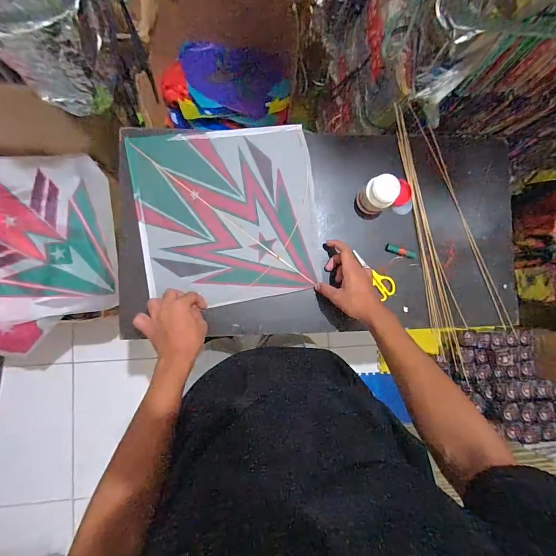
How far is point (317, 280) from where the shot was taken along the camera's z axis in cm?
65.4

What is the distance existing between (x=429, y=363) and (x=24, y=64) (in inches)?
31.96

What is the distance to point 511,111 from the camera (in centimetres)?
80.9

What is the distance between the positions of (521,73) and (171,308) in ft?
2.784

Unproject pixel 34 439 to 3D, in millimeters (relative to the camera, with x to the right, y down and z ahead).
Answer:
(-921, 611, 1266)

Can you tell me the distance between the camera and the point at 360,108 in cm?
92.2

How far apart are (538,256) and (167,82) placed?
1.445 metres

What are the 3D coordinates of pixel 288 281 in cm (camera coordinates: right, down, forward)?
(2.0, 0.6, 65.2)

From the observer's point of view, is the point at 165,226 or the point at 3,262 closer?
the point at 165,226

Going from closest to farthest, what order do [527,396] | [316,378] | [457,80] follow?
[316,378], [457,80], [527,396]

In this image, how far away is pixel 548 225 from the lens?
3.780ft

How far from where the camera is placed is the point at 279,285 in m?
0.653

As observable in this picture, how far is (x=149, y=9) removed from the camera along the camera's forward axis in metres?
1.031

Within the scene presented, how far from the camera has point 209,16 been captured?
1121 mm

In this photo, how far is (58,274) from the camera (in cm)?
86.4

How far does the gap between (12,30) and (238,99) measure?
83.2 cm

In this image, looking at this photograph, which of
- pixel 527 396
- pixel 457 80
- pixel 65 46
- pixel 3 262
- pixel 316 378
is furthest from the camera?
pixel 527 396

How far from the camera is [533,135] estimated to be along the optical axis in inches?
36.57

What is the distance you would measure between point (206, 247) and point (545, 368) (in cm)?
139.6

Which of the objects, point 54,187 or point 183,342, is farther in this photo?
point 54,187

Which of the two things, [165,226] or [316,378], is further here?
[165,226]

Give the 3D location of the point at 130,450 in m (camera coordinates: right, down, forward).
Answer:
(-0.171, 0.201, 0.389)

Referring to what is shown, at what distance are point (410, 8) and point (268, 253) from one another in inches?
22.73
